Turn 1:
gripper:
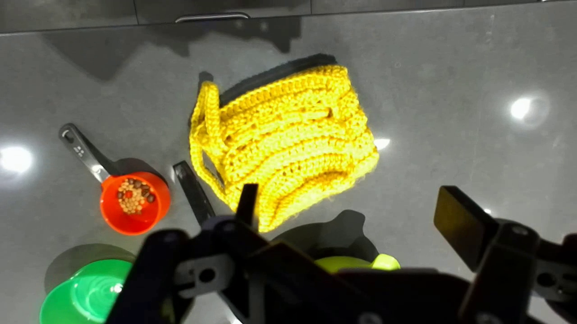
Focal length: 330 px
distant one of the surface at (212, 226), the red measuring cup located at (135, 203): The red measuring cup located at (135, 203)
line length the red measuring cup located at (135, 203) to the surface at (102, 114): 10.0 cm
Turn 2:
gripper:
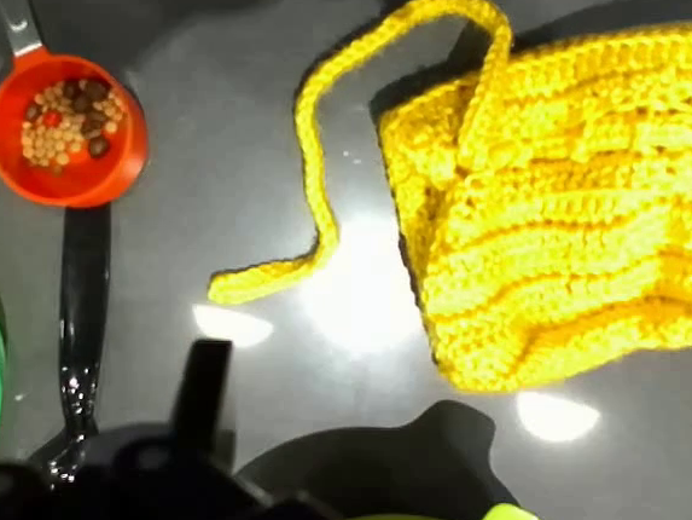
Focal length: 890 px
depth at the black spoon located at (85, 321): 42.5 cm
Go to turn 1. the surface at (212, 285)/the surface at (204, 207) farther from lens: The surface at (204, 207)
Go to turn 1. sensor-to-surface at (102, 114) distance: 34.1 cm
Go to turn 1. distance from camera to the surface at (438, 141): 41.1 cm
